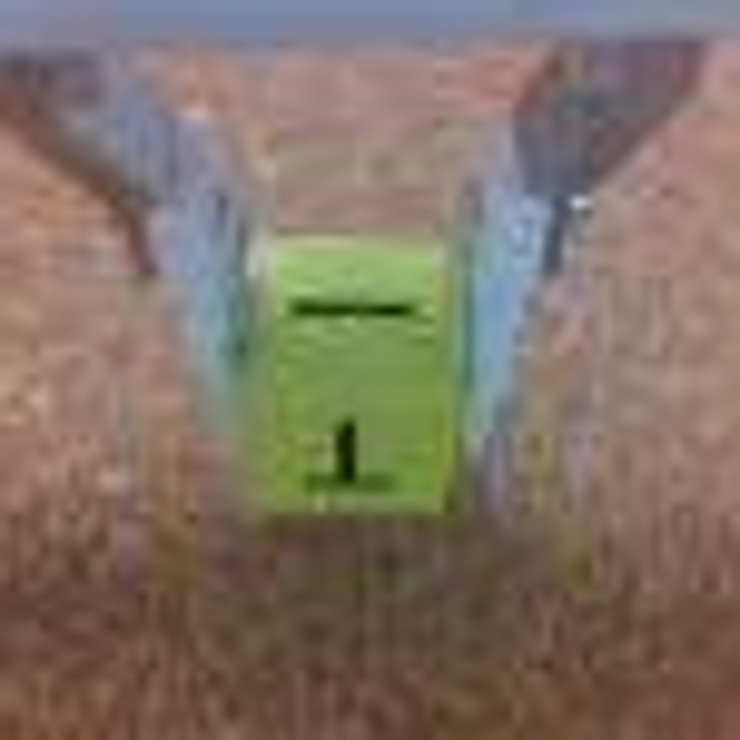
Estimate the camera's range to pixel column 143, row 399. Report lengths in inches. 8.7
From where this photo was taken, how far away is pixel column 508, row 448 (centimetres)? 22.1
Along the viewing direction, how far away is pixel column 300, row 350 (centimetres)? 17.6
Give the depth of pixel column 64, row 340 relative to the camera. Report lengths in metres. 0.227
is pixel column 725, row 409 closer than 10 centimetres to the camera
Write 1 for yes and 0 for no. 0
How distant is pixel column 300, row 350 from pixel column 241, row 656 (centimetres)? 5.8
